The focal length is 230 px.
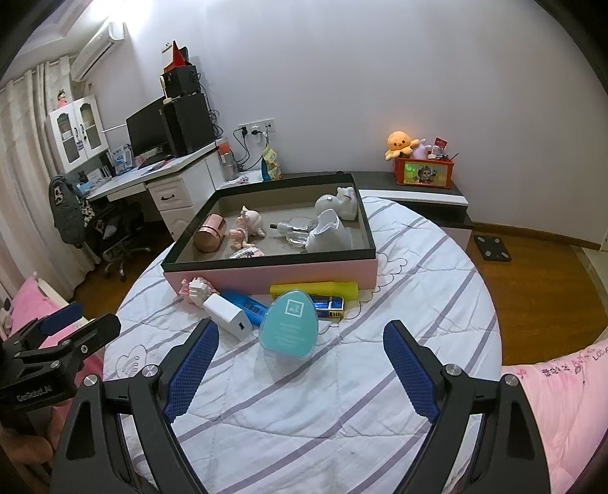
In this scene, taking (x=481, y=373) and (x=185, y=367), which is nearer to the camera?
(x=185, y=367)

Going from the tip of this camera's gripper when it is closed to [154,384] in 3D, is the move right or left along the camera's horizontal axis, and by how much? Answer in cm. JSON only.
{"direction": "left", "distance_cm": 5.1}

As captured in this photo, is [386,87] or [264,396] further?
[386,87]

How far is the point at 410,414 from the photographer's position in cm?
15.0

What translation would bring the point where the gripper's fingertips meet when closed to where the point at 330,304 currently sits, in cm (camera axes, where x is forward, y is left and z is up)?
(12.0, -3.2, -1.1)

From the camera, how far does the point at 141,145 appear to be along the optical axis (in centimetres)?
134.5

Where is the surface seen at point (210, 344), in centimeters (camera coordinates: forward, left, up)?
(10.0, 4.2, -4.0)

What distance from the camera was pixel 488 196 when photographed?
117.1 cm

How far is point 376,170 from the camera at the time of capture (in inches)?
52.04

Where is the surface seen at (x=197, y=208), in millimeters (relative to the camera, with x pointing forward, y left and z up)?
(1220, 581, 294)

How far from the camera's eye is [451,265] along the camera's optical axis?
0.884 feet

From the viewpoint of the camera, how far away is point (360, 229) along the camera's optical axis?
35.3 centimetres

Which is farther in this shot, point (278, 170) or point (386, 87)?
point (278, 170)

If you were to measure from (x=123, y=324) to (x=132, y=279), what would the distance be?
5.418ft

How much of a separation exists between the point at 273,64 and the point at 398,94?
0.739 m

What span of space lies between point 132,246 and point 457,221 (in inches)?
93.45

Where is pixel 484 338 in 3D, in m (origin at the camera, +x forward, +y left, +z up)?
(0.183, -0.197, -0.083)

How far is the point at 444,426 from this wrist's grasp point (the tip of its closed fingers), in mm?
95

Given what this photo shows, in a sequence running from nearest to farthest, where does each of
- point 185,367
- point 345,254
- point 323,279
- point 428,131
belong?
point 185,367, point 345,254, point 323,279, point 428,131

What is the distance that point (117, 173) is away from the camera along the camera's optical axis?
167.0 cm

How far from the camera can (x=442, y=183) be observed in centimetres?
105.4

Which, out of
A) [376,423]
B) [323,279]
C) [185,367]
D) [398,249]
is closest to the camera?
[185,367]

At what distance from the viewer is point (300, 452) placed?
14.5 cm

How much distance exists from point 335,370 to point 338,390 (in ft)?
0.068

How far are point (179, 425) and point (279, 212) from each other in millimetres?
378

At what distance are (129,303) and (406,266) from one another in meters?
0.425

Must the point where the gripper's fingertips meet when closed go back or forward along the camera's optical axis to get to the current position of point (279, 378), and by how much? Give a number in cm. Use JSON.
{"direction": "forward", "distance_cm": 7.4}
